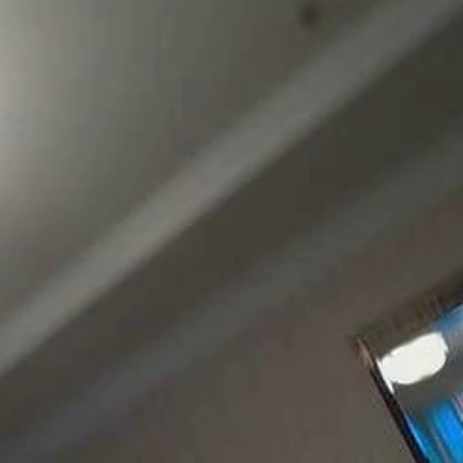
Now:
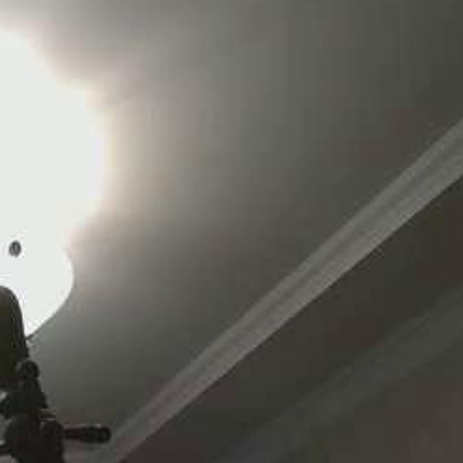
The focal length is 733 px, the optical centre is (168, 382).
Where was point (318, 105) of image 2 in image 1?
[113, 94]
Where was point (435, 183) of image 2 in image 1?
[223, 180]
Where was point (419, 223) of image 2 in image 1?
[207, 216]
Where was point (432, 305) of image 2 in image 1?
[219, 294]
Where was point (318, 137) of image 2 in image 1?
[113, 125]
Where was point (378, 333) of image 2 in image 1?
[169, 319]
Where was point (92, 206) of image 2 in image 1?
out of view
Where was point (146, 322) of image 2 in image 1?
out of view
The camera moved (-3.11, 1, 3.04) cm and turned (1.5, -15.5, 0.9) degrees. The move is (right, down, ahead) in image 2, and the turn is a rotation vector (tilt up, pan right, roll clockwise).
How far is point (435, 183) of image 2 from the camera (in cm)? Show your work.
Same point in image 1: (223, 180)
Lens distortion: small
Without the rotation = (223, 180) rotated by (-1.5, 15.5, -0.9) degrees = (427, 187)
Parallax in x = 427 - 435 = -8 px, too small to triangulate
Depth by eye: about 279.8 cm
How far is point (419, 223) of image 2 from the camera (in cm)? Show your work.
Same point in image 1: (207, 216)
Lens distortion: small
Without the rotation = (207, 216) rotated by (-1.5, 15.5, -0.9) degrees = (410, 226)
Parallax in x = 410 - 419 = -9 px, too small to triangulate
Depth by eye: about 294.7 cm
